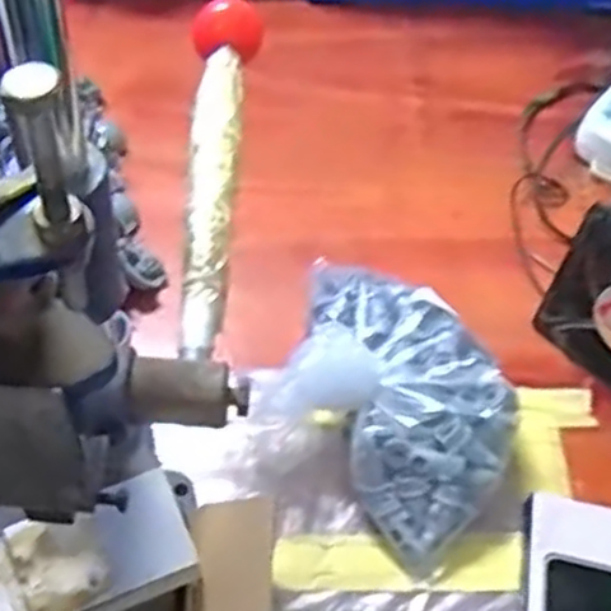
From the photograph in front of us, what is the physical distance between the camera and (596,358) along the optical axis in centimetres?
59.5

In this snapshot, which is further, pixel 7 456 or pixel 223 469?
pixel 223 469

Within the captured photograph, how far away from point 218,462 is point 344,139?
0.32 meters

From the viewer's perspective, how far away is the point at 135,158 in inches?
27.44

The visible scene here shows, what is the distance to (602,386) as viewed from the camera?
590mm

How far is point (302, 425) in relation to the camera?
53.3 centimetres

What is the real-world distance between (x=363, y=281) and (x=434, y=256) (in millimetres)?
115

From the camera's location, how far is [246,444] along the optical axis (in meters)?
0.53

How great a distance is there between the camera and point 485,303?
64.1 centimetres

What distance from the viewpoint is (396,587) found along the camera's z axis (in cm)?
48.3

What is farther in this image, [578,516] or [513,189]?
[513,189]

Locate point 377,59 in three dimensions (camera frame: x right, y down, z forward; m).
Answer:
(0.061, -0.222, 0.804)

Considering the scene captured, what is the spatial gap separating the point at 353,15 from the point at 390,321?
0.43 metres

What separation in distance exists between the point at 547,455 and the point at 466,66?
0.40m

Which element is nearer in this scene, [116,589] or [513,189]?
[116,589]

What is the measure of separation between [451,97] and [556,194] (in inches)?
5.56

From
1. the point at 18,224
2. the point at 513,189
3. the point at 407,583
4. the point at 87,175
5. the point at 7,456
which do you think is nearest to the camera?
the point at 18,224

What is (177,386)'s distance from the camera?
1.059ft

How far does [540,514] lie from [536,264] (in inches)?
8.61

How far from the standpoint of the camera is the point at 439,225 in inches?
26.72

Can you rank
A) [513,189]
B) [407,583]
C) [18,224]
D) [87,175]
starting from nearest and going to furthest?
[18,224]
[87,175]
[407,583]
[513,189]

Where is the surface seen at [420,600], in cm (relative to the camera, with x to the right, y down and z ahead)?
(6.3, 16.6, 48.2)

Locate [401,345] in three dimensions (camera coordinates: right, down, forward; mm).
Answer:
(56, 25, 527)
